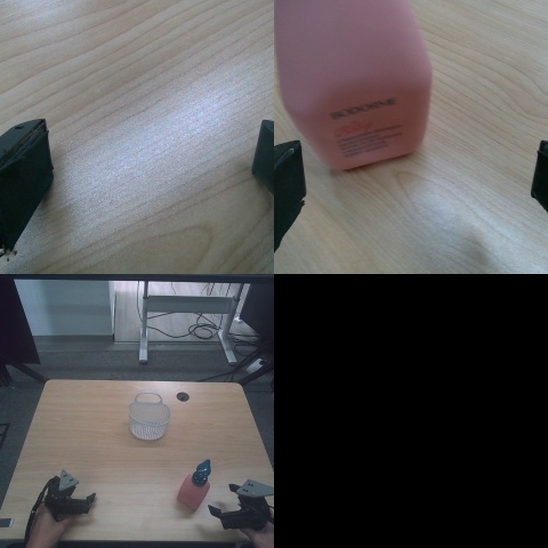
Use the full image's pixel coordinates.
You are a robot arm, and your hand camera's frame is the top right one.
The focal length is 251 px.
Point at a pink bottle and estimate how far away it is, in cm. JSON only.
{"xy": [354, 84], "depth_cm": 10.1}
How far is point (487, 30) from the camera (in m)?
0.231
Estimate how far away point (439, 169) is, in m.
0.159
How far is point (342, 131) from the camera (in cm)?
12.1
